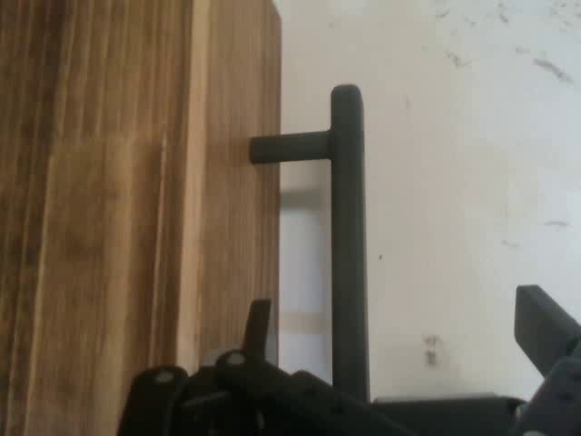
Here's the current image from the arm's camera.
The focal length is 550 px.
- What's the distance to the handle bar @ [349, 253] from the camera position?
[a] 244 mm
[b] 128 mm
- [a]
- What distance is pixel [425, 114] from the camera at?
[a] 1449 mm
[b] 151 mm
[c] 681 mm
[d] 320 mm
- [d]
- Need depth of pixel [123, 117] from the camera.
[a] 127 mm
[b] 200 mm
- [b]
